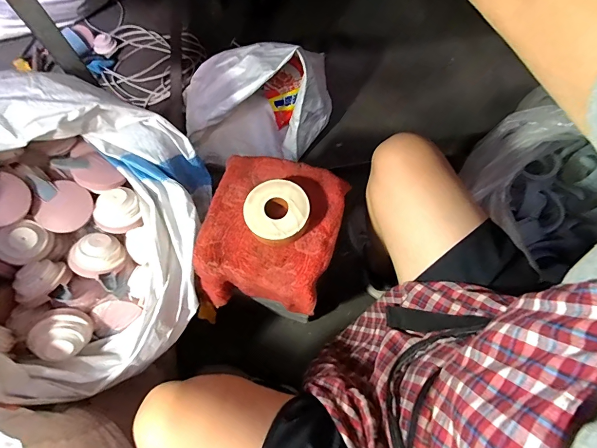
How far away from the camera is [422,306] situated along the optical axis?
0.488 meters

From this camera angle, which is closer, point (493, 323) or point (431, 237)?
point (493, 323)

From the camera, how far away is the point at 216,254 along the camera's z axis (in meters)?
0.539

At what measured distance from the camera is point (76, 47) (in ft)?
4.061

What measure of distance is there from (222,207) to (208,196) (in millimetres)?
166

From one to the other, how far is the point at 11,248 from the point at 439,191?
0.651m

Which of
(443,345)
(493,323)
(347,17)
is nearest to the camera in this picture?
(493,323)

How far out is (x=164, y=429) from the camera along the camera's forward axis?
383 millimetres

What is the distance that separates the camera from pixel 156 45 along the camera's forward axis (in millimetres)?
1249

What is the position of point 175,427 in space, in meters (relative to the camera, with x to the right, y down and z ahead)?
(-0.134, 0.221, 0.381)

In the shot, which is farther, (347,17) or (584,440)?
(347,17)

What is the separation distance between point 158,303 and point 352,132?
0.746 m

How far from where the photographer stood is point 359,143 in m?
1.050

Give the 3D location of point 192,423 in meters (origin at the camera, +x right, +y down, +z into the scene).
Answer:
(-0.116, 0.219, 0.384)

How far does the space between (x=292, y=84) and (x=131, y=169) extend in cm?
56.3

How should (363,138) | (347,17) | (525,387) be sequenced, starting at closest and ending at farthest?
(525,387), (363,138), (347,17)

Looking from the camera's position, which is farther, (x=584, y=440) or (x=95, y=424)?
(x=95, y=424)

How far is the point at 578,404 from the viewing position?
17.8cm

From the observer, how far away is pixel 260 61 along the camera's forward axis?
801 millimetres

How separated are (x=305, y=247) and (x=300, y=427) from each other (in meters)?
0.239

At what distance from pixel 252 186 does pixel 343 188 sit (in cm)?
15.2

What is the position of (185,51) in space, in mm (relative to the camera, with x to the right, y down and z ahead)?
(-397, -608, 1233)

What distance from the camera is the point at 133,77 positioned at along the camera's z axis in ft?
4.017
